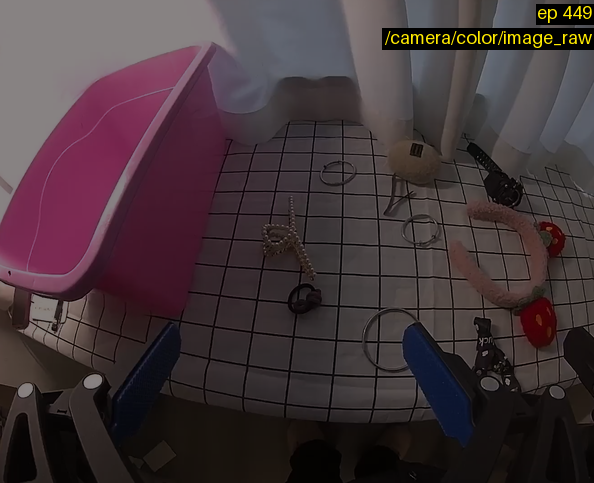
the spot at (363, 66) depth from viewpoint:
31cm
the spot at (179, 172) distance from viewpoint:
27cm
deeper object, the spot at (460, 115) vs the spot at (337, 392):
the spot at (460, 115)
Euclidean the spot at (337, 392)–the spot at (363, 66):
40cm
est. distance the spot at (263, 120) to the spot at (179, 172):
19cm
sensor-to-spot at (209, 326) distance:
31cm
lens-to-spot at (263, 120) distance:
41cm
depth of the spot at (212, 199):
39cm
